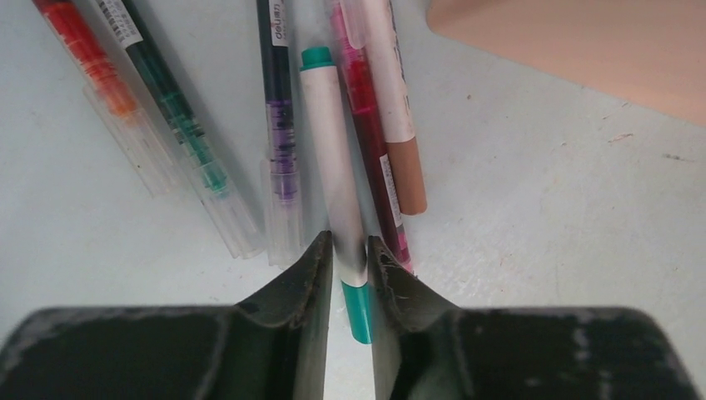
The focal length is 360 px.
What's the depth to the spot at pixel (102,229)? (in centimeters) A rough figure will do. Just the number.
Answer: 14
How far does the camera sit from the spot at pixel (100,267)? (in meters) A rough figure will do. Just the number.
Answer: 0.14
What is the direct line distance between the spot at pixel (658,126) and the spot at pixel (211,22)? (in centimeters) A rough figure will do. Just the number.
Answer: 19
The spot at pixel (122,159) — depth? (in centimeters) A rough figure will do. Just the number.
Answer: 13
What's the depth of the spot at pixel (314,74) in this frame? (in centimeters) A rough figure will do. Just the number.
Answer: 12
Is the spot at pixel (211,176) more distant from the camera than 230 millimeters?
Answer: No.
